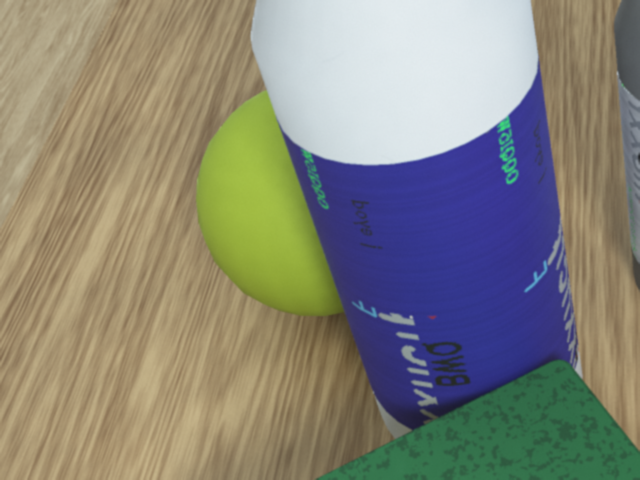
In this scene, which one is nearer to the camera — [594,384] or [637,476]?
[637,476]

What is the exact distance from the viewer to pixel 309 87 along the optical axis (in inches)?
9.31

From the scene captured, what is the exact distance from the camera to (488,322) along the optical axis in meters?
0.28

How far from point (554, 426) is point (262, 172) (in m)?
0.12

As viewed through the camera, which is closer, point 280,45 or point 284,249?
point 280,45

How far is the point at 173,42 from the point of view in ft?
1.75

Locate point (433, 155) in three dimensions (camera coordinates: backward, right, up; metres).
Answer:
(-0.243, 0.025, 0.018)

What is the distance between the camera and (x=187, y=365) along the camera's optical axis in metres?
0.38

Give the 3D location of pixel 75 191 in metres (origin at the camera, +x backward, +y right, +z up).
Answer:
(-0.469, -0.103, 0.020)

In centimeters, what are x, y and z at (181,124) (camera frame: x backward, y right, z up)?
(-48.4, -6.0, 5.0)

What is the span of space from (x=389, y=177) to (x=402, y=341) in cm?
5.9

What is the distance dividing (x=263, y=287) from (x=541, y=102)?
0.405ft

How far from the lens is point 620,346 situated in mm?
344

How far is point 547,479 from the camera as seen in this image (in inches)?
10.74

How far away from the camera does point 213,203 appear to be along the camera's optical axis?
1.146 ft

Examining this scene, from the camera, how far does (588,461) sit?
10.77 inches

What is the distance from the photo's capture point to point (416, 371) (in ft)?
0.98

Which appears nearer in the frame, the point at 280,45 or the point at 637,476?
the point at 280,45

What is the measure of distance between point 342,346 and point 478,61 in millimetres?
160

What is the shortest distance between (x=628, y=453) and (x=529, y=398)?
1.17 inches

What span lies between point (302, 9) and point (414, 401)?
0.12 meters

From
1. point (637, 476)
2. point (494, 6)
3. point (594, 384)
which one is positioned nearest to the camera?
point (494, 6)

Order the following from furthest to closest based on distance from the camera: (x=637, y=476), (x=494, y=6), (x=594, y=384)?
(x=594, y=384), (x=637, y=476), (x=494, y=6)
